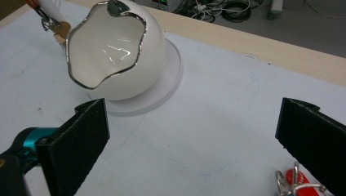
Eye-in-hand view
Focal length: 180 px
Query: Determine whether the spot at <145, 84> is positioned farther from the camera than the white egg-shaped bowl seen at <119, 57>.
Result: No.
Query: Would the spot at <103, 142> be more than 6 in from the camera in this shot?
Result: No.
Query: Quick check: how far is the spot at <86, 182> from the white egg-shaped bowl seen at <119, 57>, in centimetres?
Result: ~18.9 cm.
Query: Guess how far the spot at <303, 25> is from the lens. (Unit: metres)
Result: ~1.209 m.
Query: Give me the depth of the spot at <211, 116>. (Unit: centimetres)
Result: ~24.9 cm.
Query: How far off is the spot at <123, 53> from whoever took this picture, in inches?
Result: ~11.5 in.
